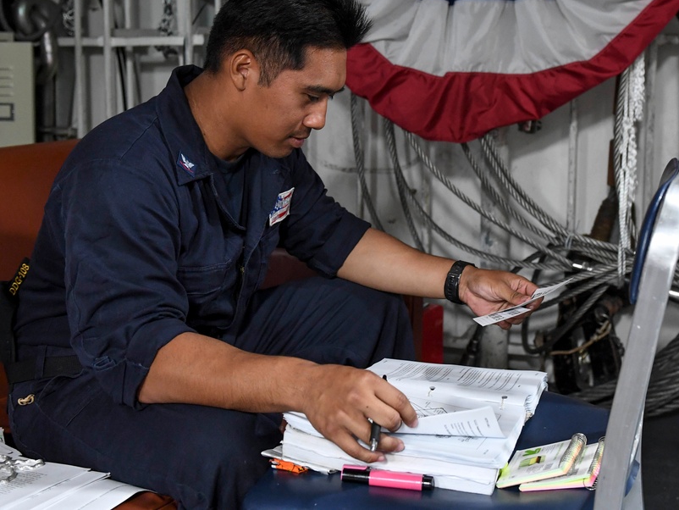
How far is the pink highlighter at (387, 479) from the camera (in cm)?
103.1
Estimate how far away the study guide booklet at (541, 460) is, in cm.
106.6
